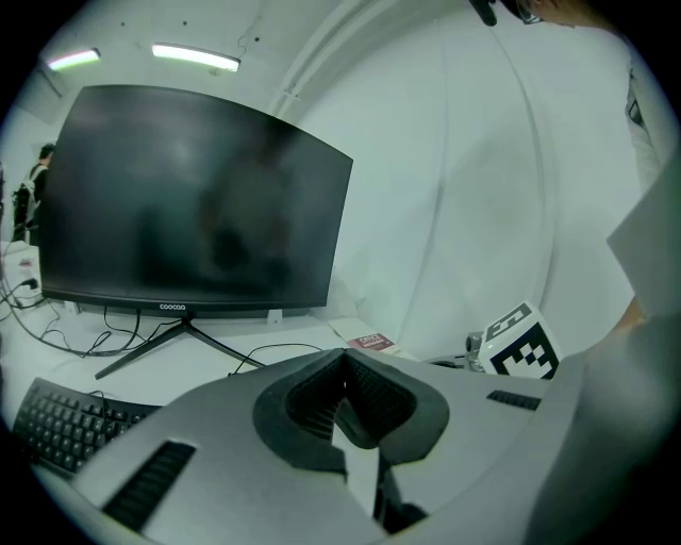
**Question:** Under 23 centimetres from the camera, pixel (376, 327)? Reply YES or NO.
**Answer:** NO.

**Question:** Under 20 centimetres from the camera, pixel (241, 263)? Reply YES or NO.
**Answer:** NO.

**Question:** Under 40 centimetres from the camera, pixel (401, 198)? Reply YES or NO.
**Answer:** NO.

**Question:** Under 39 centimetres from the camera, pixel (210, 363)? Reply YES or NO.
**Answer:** YES.

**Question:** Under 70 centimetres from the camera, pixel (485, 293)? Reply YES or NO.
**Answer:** YES.

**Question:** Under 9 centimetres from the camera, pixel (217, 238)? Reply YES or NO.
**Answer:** NO.

